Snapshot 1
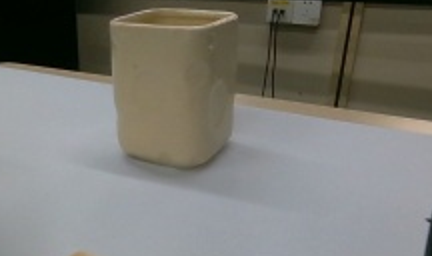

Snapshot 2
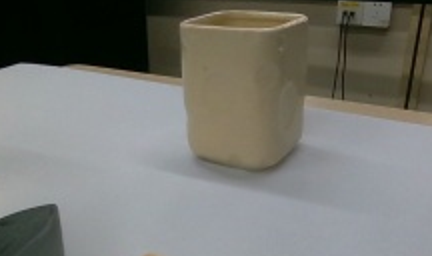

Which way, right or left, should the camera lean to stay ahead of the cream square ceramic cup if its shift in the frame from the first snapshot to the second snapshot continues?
right
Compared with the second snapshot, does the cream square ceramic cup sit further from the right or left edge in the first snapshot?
right
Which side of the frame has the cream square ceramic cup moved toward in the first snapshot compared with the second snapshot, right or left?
left
